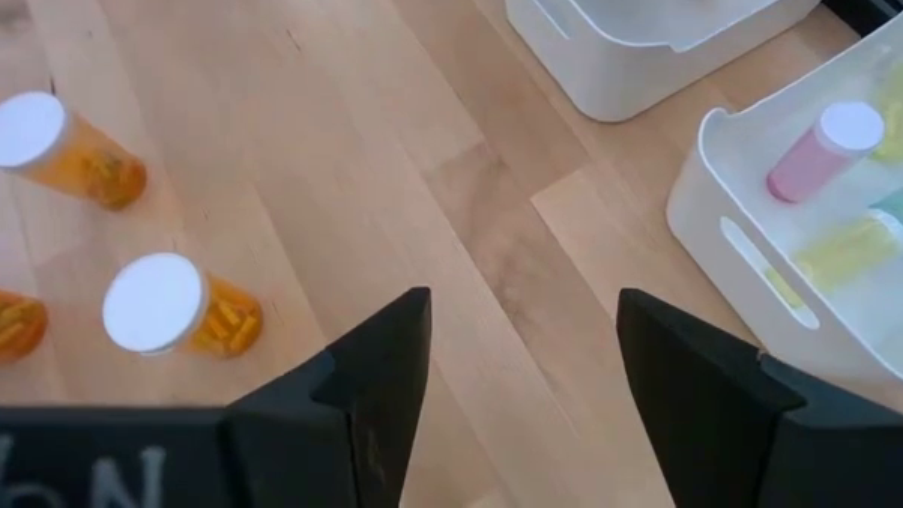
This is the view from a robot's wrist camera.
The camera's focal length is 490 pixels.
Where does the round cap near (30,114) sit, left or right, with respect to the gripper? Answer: left
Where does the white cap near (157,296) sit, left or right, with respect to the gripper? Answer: left
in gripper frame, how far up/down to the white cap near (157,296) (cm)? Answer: down 4.6cm
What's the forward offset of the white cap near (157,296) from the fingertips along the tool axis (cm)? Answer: about 9.9cm
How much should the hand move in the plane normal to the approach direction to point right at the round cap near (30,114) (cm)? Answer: left 25.4cm / up 2.6cm
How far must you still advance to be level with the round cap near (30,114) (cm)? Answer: about 17.4cm
